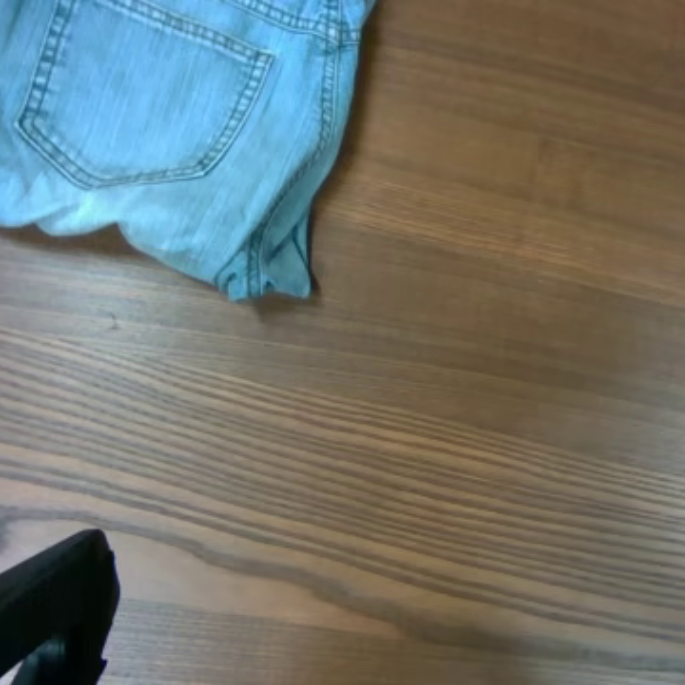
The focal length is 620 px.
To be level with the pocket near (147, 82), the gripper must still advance 34.1 cm.
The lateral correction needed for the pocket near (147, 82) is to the left.
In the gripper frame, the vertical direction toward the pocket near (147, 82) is up.
